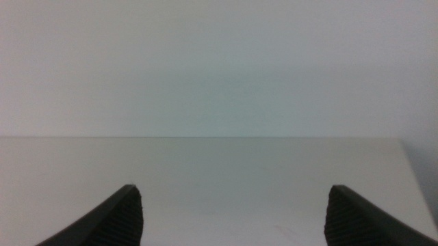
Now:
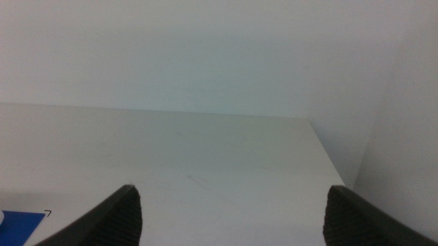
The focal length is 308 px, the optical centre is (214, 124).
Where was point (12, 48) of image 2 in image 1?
[113, 95]
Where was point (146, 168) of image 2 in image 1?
[243, 217]
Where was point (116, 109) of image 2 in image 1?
[205, 137]
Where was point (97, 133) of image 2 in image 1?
[194, 171]
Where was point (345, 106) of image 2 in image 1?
out of view
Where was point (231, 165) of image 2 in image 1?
[324, 212]
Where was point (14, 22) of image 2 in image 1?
[112, 75]
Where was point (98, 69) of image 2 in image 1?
[187, 106]
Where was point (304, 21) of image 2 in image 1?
[402, 45]
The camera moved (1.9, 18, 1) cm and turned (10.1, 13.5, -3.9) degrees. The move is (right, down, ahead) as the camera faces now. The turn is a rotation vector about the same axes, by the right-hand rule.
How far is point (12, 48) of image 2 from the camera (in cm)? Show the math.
Match in image 1: (113, 95)
Lens distortion: small
With the camera's turn undone = (113, 95) rotated by (-10.1, -13.5, 3.9) degrees = (25, 139)
Shift in y = 139 - 48 = 91 px
Pixels from centre = 139 - 124 = 15 px
Depth = (focal length * move down - pixels from centre * move ahead) / shift = (308 * 18 - 15 * 1) / 91 = (5544 - 15) / 91 = 5529 / 91 = 60.8 cm
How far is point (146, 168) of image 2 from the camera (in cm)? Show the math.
Match in image 1: (243, 217)
Lens distortion: small
With the camera's turn undone = (243, 217) rotated by (-10.1, -13.5, 3.9) degrees = (160, 281)
Shift in y = 281 - 168 = 113 px
Pixels from centre = 281 - 124 = 157 px
Depth = (focal length * move down - pixels from centre * move ahead) / shift = (308 * 18 - 157 * 1) / 113 = (5544 - 157) / 113 = 5387 / 113 = 47.7 cm
